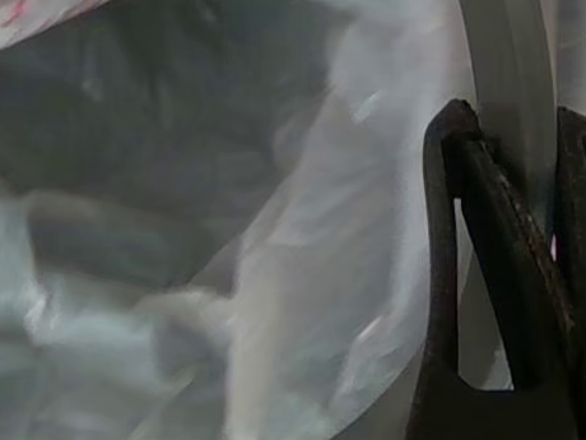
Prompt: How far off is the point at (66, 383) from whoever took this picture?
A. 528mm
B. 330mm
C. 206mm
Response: C.

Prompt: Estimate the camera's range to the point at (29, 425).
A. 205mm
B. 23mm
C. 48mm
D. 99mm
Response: A.

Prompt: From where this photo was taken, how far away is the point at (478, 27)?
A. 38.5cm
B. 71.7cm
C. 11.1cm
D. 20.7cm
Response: C.

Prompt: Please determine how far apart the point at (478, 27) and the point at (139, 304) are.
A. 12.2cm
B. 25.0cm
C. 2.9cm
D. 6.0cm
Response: A.

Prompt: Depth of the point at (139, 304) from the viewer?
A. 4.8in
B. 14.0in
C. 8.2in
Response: C.

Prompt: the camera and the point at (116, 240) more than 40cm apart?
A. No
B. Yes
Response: A.

